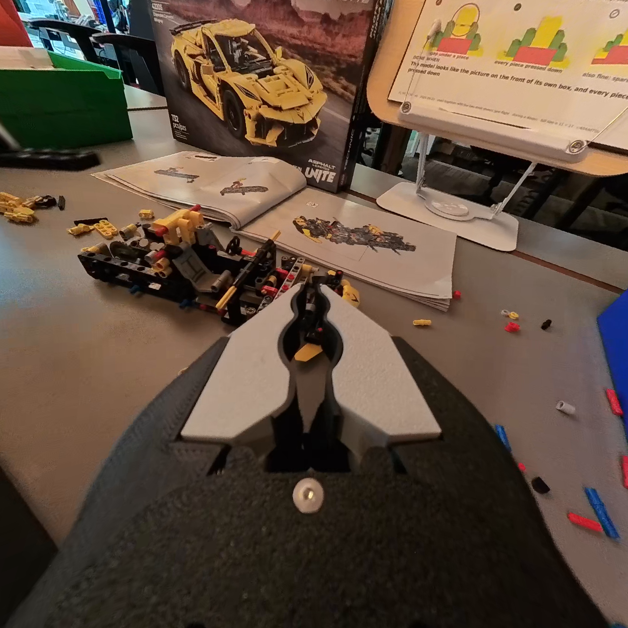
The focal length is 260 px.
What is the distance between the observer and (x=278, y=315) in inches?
4.19

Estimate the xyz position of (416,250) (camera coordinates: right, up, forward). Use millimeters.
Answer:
(137, 85, 352)

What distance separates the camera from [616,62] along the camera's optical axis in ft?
0.853

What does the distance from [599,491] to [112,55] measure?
12.242 feet

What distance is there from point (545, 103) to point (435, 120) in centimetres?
10.9

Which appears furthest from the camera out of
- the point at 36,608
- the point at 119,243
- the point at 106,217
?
the point at 106,217

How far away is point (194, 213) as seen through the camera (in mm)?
222

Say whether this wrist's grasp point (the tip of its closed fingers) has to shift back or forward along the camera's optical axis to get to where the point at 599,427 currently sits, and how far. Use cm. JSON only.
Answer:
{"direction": "forward", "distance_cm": 4.8}

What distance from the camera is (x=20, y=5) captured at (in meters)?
3.595

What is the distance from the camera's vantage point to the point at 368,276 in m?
0.298

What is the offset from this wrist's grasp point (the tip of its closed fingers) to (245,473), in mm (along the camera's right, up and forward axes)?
(-14, -49, -96)

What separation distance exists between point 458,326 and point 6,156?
1.289 feet

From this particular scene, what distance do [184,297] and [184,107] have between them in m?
0.481

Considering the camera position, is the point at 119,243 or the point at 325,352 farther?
the point at 119,243

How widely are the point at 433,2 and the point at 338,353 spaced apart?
0.467m

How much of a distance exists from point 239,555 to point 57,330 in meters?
0.245

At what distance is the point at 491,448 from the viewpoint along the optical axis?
2.40 inches

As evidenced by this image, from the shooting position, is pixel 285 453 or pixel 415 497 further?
pixel 285 453

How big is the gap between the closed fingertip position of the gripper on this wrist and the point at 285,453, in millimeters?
102

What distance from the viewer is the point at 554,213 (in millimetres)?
2154

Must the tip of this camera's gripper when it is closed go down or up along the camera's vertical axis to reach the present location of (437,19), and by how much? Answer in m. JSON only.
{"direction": "up", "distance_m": 0.334}

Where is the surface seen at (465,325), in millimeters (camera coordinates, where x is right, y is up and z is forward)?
(152, -11, 263)

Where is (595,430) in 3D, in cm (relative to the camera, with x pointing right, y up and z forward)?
(21.2, -8.8, 19.9)

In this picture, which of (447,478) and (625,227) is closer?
(447,478)

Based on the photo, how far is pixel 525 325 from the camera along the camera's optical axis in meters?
0.274

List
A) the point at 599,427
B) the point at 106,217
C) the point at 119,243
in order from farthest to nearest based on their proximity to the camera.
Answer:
the point at 106,217
the point at 119,243
the point at 599,427

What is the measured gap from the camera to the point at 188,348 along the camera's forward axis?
0.205 metres
